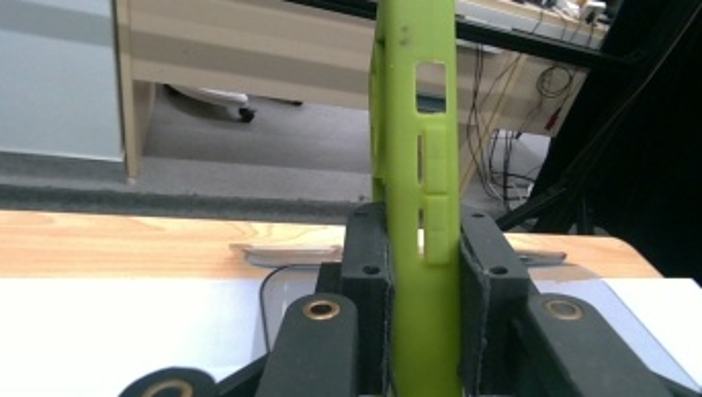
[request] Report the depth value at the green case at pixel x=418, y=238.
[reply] 9 centimeters
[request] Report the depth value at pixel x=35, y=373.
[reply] 25 centimeters
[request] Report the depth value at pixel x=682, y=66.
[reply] 117 centimeters
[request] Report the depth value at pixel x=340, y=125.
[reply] 211 centimeters
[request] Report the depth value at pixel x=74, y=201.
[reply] 128 centimeters
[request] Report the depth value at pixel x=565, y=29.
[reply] 142 centimeters
